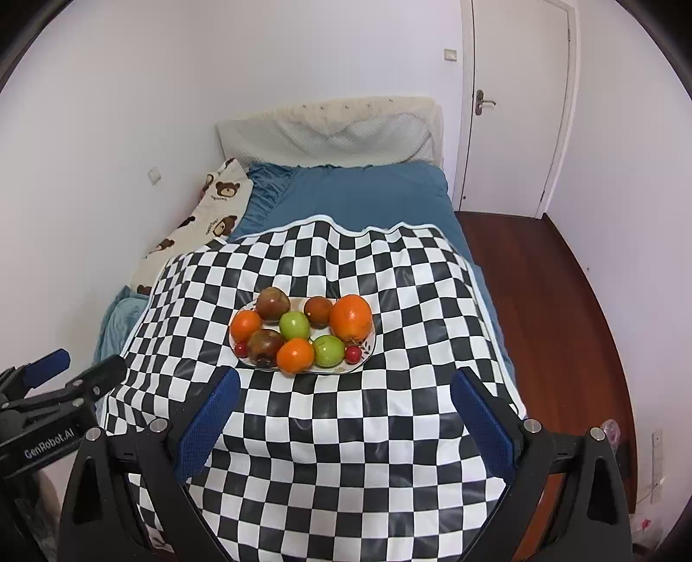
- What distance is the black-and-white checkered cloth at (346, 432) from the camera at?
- Roughly 0.39 m from the viewpoint.
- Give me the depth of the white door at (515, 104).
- 1.31 m.
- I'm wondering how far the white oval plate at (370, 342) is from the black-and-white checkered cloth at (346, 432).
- About 0.18 m, straight-line.
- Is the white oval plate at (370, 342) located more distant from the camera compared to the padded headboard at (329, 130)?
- No
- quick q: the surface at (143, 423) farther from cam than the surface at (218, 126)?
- No
